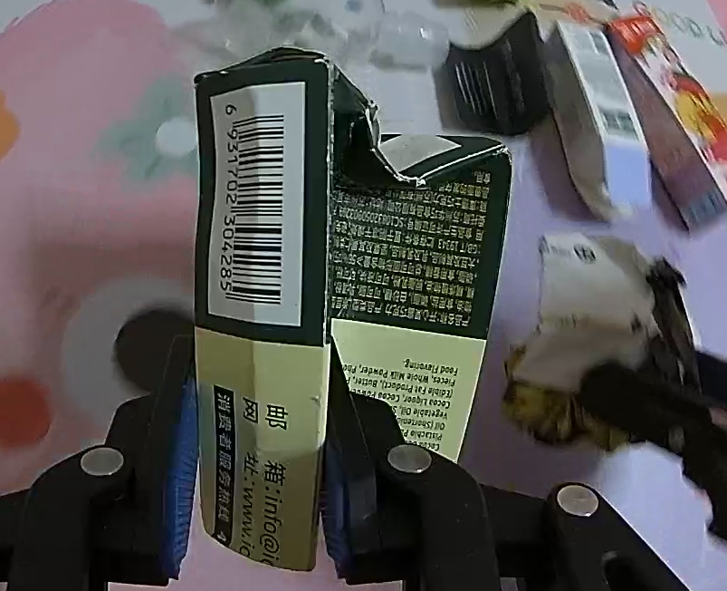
Tell me which of the white box seen at [602, 115] and the crumpled black-and-gold wrapper seen at [579, 324] sits nearer to the lens.
crumpled black-and-gold wrapper
What's the camera depth reading for the torn green-and-cream carton seen at [317, 269], in millimeters?
93
Tell me the distance from the viewpoint to point [449, 107]. Give it in millimeters.
293
Is the gap between the camera and point [45, 370] smaller than 300 millimetres? (yes/no)
Yes
